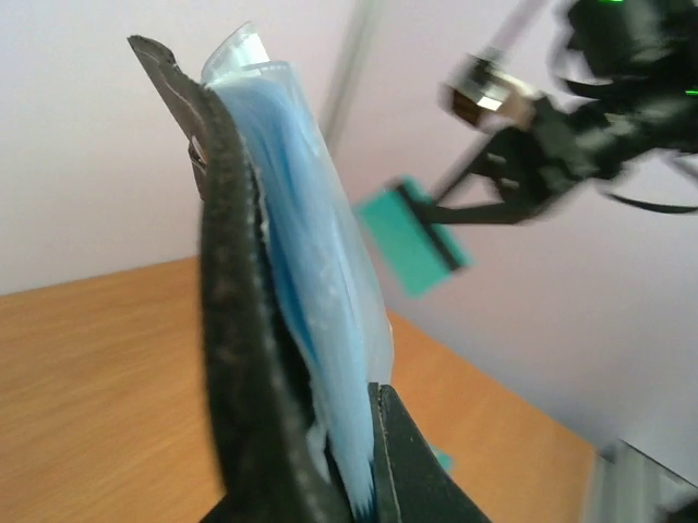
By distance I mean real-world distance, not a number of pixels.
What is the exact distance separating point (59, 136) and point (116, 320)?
9.50 inches

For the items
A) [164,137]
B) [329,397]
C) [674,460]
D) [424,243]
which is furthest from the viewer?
[674,460]

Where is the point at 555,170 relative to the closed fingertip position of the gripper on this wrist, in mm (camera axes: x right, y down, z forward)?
(133, -90, 174)

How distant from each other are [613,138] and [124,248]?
640 mm

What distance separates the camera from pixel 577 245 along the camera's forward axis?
0.67 metres

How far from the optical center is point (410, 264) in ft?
1.04

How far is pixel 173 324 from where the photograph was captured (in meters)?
0.60

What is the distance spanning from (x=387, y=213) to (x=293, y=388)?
0.27 m

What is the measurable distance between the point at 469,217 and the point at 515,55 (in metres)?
0.50

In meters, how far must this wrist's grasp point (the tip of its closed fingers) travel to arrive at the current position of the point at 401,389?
0.57

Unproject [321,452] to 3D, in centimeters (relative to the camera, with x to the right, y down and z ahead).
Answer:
(-0.4, 2.9, 6.4)

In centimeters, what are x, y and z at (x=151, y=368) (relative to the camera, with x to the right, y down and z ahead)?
(-23.8, 13.5, 51.9)

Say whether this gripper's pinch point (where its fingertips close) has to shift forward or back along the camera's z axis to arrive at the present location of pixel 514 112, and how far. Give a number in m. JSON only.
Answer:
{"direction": "forward", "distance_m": 0.216}

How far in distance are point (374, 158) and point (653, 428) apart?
0.65 m

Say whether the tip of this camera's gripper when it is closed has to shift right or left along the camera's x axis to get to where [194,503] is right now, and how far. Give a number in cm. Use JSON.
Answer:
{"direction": "left", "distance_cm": 14.1}

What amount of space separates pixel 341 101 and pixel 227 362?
33.66 inches

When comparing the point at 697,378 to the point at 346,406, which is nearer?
the point at 346,406

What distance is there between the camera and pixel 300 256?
7.7 cm

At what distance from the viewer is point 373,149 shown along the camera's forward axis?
835 mm

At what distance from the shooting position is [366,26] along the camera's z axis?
793 mm

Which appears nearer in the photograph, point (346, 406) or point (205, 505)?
point (346, 406)

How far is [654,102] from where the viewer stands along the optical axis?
0.28m

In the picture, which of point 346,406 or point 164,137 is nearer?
point 346,406

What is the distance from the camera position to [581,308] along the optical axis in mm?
678

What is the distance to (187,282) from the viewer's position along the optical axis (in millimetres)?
699

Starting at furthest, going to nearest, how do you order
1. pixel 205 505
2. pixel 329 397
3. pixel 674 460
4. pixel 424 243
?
pixel 674 460, pixel 205 505, pixel 424 243, pixel 329 397

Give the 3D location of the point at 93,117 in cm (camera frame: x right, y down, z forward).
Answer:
(-31.2, -17.5, 52.2)
